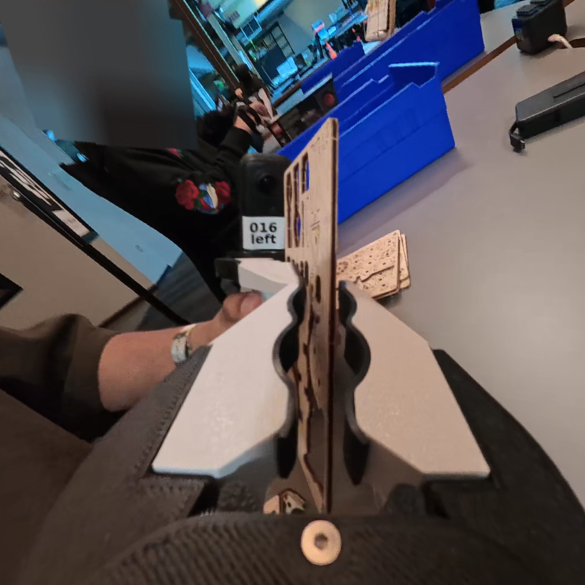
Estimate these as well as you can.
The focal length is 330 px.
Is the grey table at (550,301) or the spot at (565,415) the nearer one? The spot at (565,415).
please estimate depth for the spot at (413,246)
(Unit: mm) 345 mm.
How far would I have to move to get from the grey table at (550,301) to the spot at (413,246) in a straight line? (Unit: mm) 155 mm.
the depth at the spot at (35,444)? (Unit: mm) 336 mm.
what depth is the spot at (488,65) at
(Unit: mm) 589 mm.
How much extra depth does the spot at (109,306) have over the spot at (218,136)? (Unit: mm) 2892 mm.
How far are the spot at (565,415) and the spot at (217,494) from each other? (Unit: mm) 185 mm.
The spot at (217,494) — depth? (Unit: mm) 62 mm.
